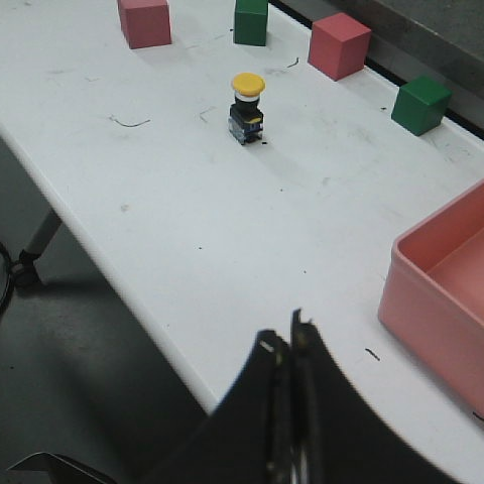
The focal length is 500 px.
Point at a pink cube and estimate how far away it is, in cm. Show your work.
Pixel: (339, 44)
Edge pixels: (311, 39), (366, 53)
Apparent span = √((366 − 311)² + (53 − 39)²) = 57 px
Real span ≈ 8.1 cm
Depth = focal length × real span / apparent span = 500 × 8.1 / 57 = 71.1 cm
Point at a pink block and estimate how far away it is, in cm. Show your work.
Pixel: (144, 17)
Edge pixels: (121, 25), (168, 18)
Apparent span = √((168 − 121)² + (25 − 18)²) = 48 px
Real span ≈ 6.5 cm
Depth = focal length × real span / apparent span = 500 × 6.5 / 48 = 67.7 cm
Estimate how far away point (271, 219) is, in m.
0.53
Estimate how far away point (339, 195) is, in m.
0.57
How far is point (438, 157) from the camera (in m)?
0.62
